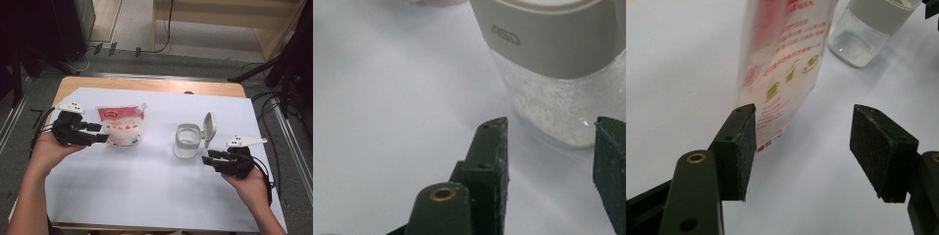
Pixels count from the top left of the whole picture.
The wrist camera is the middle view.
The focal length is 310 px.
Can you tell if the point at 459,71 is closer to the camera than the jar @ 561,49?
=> No.
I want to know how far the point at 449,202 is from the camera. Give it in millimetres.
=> Approximately 69 millimetres.
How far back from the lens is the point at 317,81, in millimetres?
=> Approximately 307 millimetres.
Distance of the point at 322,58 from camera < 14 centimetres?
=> No.
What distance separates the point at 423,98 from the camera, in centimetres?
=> Approximately 25 centimetres.
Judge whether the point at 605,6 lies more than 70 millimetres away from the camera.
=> Yes.
